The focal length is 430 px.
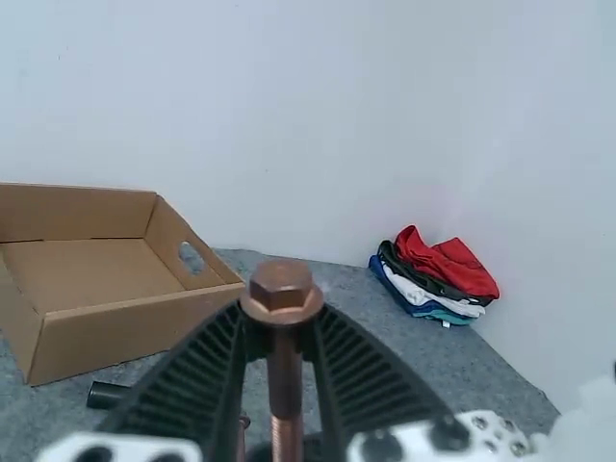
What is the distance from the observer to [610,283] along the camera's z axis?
2.052 ft

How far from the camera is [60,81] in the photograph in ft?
1.427

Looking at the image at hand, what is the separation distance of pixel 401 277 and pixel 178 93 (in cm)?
45.1

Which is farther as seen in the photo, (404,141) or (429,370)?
(404,141)

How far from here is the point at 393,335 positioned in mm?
627

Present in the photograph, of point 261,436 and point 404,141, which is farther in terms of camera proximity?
point 404,141

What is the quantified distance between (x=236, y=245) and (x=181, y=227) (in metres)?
0.158

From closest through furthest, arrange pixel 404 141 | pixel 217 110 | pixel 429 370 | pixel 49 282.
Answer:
pixel 49 282, pixel 217 110, pixel 429 370, pixel 404 141

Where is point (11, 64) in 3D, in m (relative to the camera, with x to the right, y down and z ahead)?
(-0.279, -0.157, 0.408)

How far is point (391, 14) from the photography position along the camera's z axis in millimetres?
575

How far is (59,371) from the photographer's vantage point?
32.3 centimetres

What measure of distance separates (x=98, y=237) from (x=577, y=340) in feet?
2.223

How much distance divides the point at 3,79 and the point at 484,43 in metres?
0.638

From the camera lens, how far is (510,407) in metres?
0.598

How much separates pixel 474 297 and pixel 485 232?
0.133 metres

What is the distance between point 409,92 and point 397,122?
47 millimetres

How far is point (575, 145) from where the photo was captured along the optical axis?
0.689 m

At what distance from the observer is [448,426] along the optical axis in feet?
0.251

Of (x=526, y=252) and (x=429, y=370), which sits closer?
(x=429, y=370)

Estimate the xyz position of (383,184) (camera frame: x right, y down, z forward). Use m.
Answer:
(0.129, -0.079, 0.731)

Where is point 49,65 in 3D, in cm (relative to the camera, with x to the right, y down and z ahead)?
(-25.1, -16.1, 42.4)

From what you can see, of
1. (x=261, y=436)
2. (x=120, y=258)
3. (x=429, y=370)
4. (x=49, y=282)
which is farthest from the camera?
(x=429, y=370)

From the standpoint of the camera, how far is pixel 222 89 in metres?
0.519
